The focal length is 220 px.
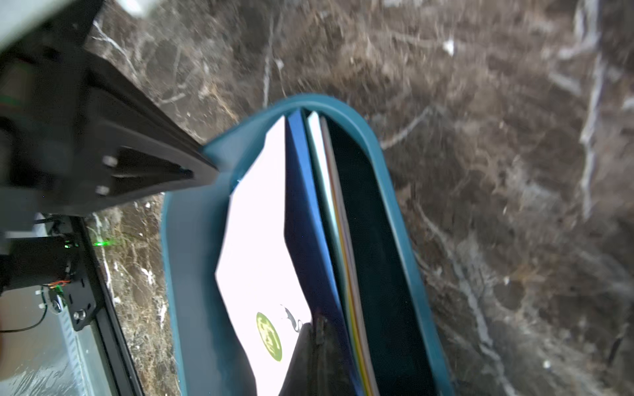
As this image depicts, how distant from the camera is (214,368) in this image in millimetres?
156

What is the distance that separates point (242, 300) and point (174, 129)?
10.9cm

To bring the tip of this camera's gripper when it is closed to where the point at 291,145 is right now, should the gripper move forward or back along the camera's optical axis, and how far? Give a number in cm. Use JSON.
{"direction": "forward", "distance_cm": 2.6}

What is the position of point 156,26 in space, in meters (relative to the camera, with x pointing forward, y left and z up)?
(0.296, 0.210, 0.219)

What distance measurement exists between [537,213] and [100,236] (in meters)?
0.48

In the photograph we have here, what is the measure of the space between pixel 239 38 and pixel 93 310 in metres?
0.38

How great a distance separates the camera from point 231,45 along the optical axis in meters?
0.24

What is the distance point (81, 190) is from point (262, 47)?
0.19 metres

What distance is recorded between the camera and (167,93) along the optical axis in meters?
0.28

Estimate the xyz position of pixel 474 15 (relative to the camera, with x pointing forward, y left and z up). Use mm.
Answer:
(153, -111, 121)

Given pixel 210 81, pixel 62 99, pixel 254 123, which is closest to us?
pixel 62 99

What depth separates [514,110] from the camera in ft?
0.46

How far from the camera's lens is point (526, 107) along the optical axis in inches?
5.47

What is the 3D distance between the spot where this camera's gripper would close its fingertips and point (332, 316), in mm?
9

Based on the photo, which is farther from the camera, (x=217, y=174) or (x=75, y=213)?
(x=217, y=174)

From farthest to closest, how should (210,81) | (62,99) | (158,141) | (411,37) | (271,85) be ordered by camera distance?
(210,81)
(271,85)
(411,37)
(158,141)
(62,99)

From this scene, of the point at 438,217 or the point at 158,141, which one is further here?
the point at 438,217

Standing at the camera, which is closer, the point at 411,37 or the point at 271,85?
the point at 411,37

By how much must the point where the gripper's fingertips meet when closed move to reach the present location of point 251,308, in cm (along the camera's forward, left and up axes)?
(4.4, 3.9, -1.0)

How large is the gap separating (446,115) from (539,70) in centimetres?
5.4

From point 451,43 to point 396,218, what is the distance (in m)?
0.14

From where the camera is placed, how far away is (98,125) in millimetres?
100

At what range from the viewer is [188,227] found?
0.541 ft

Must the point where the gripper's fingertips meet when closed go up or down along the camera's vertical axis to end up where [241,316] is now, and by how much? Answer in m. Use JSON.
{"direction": "down", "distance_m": 0.020}

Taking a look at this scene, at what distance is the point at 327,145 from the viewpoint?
11.2 centimetres

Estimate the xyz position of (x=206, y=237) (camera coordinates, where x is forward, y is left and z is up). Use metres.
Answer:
(0.175, 0.084, -0.025)

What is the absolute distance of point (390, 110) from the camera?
0.17 m
